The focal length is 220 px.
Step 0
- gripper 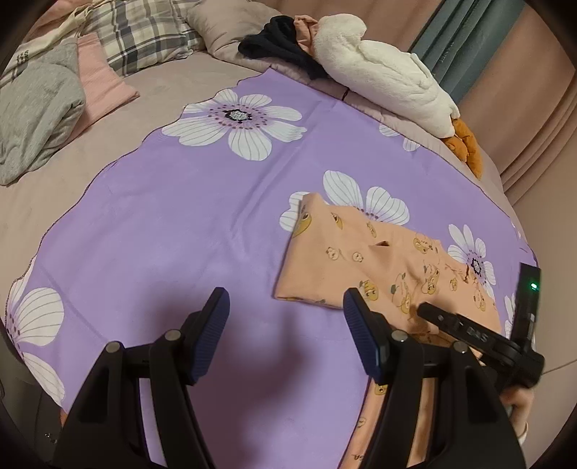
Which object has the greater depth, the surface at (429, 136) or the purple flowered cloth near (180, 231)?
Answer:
surface at (429, 136)
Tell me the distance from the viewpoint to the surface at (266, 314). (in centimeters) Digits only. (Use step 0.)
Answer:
18.7
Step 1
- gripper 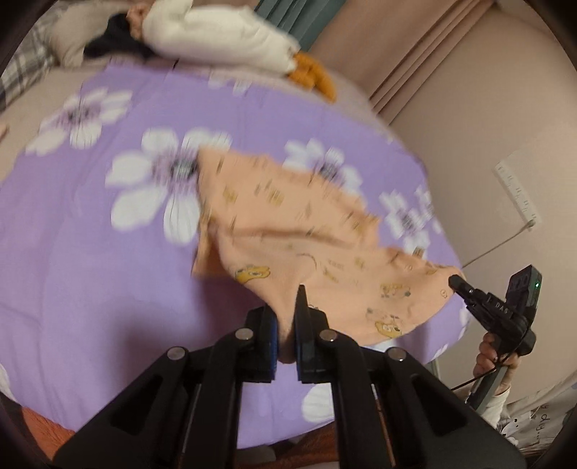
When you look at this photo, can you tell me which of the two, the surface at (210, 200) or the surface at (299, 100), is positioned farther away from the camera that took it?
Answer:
surface at (299, 100)
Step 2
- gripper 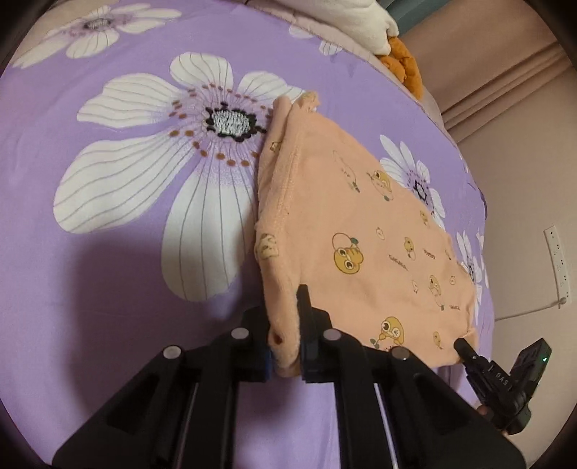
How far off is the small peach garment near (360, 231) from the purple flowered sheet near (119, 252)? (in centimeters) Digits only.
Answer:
16.7
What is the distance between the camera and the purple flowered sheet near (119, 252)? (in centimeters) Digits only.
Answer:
8.2
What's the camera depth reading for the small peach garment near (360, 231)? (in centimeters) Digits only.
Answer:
17.4
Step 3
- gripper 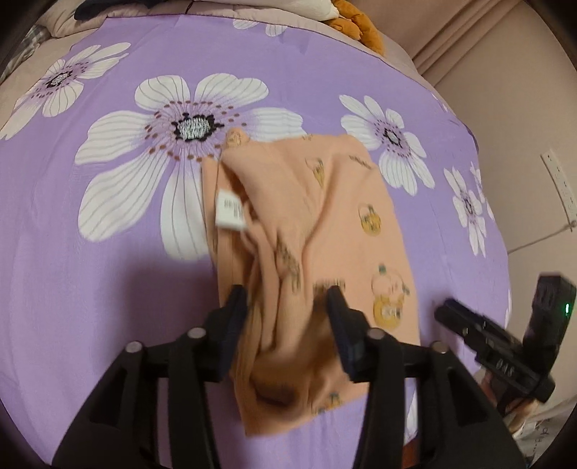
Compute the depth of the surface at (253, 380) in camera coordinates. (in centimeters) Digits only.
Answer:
10.2
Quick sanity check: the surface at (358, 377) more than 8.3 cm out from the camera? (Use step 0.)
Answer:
Yes.
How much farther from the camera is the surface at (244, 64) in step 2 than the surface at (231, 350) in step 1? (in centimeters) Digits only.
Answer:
12.6
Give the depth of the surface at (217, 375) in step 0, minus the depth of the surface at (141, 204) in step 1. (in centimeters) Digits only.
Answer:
-9.0
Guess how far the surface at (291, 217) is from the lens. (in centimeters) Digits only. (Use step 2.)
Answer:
13.6
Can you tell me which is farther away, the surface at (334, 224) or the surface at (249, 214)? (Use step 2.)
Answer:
surface at (334, 224)
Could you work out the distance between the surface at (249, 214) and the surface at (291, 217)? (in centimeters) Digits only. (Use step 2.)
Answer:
2.6
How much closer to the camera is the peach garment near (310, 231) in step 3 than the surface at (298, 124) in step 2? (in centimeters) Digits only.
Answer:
2.3
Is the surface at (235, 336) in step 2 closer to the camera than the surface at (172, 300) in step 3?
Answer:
Yes.
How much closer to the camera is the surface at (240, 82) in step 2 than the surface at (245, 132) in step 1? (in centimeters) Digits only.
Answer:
25.6
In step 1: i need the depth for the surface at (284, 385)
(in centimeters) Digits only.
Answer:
20.2
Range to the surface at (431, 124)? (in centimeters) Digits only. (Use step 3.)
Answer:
46.9
